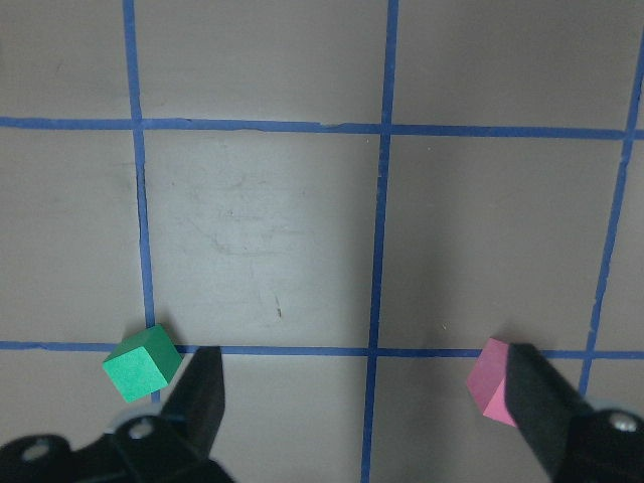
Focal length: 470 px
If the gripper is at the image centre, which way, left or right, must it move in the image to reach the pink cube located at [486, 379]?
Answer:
right
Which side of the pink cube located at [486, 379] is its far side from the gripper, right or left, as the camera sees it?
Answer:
right
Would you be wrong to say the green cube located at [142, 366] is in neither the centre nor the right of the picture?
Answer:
no
